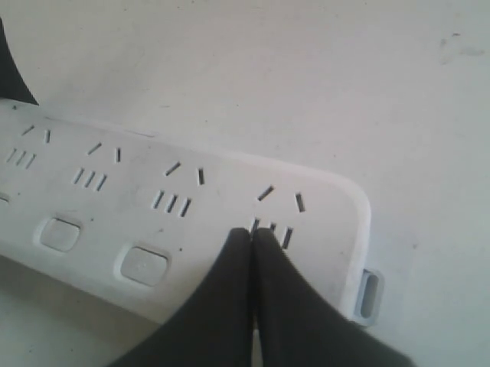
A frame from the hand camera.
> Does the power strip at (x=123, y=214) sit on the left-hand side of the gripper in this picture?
Yes.
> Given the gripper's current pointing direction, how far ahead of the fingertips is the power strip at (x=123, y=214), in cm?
2.1 centimeters.
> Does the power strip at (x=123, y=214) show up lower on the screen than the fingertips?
No.
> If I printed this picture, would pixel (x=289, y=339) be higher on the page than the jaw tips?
No.
